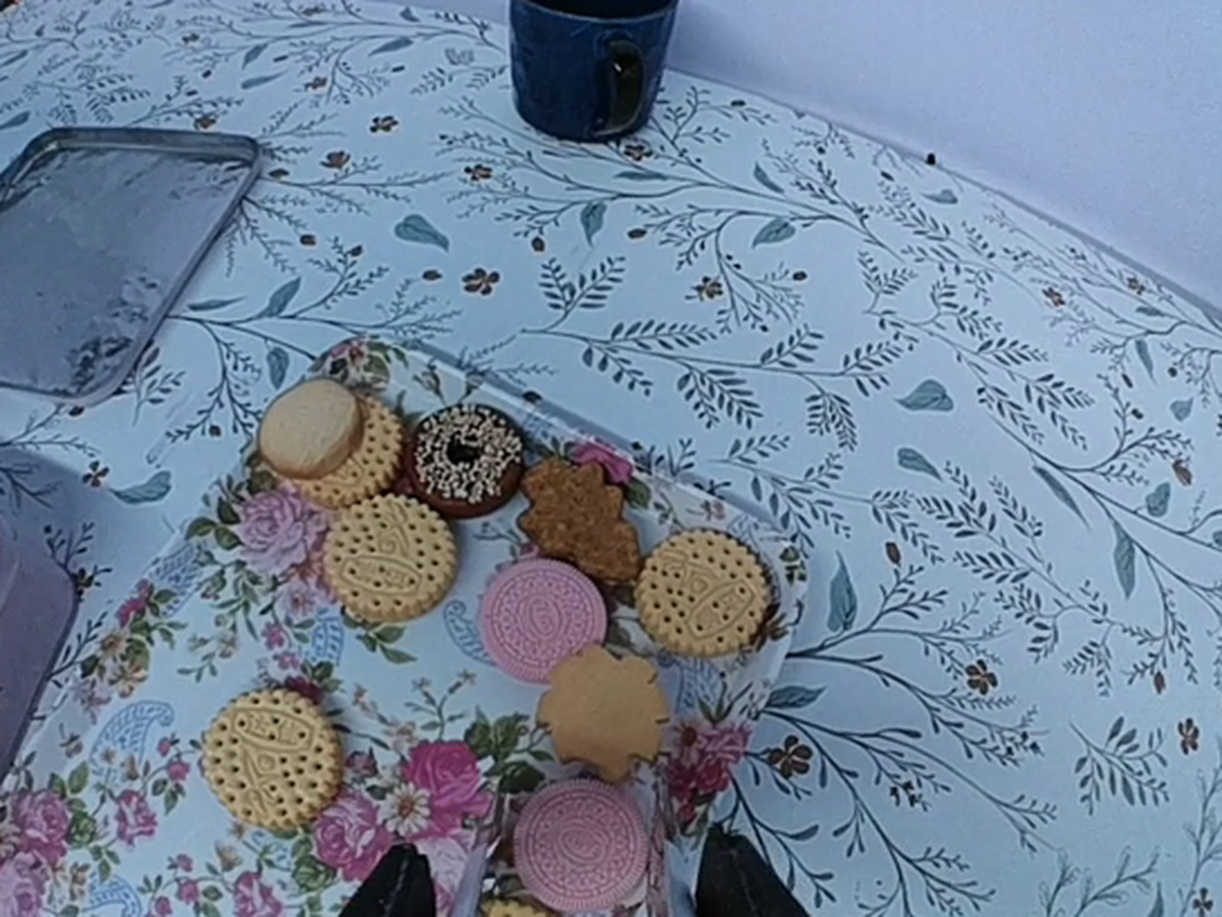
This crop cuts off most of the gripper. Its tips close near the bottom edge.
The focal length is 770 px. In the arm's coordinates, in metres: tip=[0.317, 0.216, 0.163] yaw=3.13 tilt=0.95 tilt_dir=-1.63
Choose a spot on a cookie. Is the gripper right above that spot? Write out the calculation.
Cookie: at (272, 749)
Spot straight below the gripper: (535, 871)
Error right in the image ~ -0.085 m
Error up in the image ~ 0.035 m
Image right, in the arm's axes = (cos(yaw), sin(yaw)) = (cos(3.13), sin(3.13)) = (-1.000, 0.012)
Image up, in the arm's axes = (-sin(yaw), cos(yaw)) = (-0.012, -1.000)
Move = error right * image right + error up * image up = -0.085 * (-1.000, 0.012) + 0.035 * (-0.012, -1.000) = (0.085, -0.036) m
Goal = tip + move = (0.317, 0.216) + (0.085, -0.036) = (0.402, 0.180) m
Length of the move = sqrt(0.085**2 + (-0.036)**2) = 0.092 m
Lined up (within 0.02 m)? 0.092 >= 0.02, so no
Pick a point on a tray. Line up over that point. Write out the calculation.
Tray: at (48, 294)
Spot straight below the gripper: (535, 871)
Error right in the image ~ -0.253 m
Error up in the image ~ 0.247 m
Image right, in the arm's axes = (cos(yaw), sin(yaw)) = (cos(3.13), sin(3.13)) = (-1.000, 0.012)
Image up, in the arm's axes = (-sin(yaw), cos(yaw)) = (-0.012, -1.000)
Move = error right * image right + error up * image up = -0.253 * (-1.000, 0.012) + 0.247 * (-0.012, -1.000) = (0.250, -0.250) m
Goal = tip + move = (0.317, 0.216) + (0.250, -0.250) = (0.567, -0.034) m
Length of the move = sqrt(0.250**2 + (-0.250)**2) = 0.354 m
Already lined up (within 0.02 m)? 0.354 >= 0.02, so no
